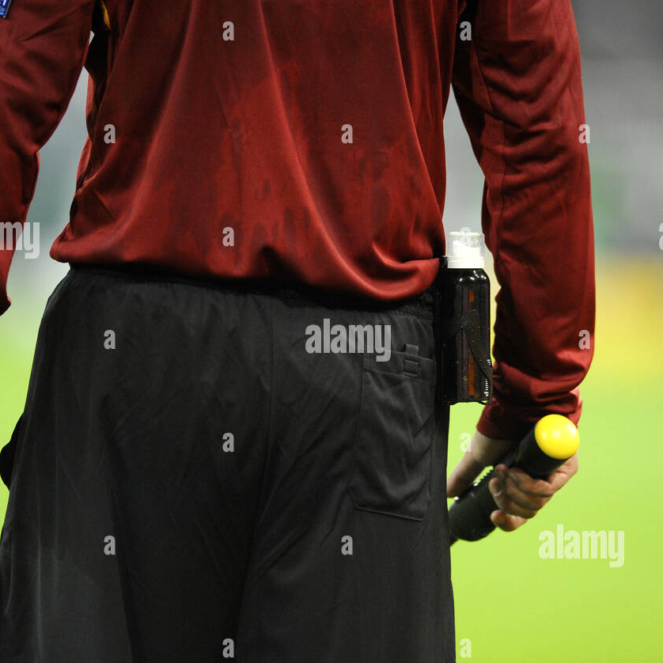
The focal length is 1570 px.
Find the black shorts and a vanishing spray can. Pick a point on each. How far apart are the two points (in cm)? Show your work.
Black shorts: pixel (223, 490), depth ≈ 135.8 cm
Vanishing spray can: pixel (464, 321), depth ≈ 149.1 cm
Difference across the image ≈ 26.7 cm
Depth difference = 149.1 − 135.8 = 13.3 cm
Straight-line distance = √(difference across the image² + depth difference²) = √(26.7² + 13.3²) = 29.8 cm
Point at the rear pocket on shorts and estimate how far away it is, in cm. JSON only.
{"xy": [395, 437], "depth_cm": 140.2}
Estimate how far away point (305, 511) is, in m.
1.371
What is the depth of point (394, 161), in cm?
140.7
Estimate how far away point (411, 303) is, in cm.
144.8
